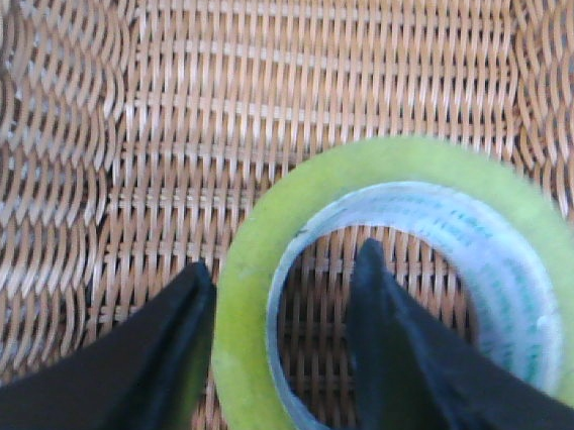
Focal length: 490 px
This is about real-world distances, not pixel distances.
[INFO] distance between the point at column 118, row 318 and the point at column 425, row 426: 133 millimeters.
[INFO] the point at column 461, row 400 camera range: 72 millimeters.
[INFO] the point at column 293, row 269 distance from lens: 195 millimeters.
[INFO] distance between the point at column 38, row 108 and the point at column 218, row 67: 75 millimeters.
